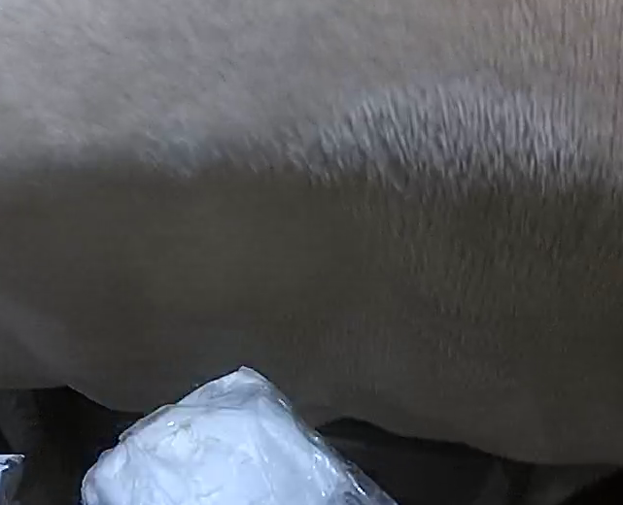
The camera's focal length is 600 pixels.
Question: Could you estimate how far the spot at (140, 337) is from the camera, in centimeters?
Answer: Looks like 16 centimeters.

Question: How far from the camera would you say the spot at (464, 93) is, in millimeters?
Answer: It's about 87 millimeters away.

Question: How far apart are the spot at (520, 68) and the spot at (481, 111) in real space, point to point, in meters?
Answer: About 0.01 meters apart.

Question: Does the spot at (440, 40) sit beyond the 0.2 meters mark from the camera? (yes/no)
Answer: No.

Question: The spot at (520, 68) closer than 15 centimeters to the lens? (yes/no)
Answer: Yes.

